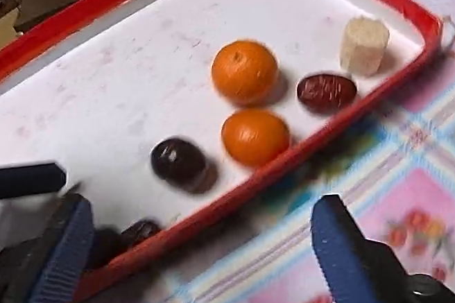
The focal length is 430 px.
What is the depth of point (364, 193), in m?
0.19
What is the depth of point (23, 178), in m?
0.21
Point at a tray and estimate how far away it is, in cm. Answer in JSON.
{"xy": [112, 75], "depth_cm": 29.5}
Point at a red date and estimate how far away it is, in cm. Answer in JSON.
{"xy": [324, 93], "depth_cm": 21.6}
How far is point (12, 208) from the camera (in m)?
0.24
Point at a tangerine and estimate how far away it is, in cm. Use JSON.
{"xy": [243, 68], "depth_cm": 22.5}
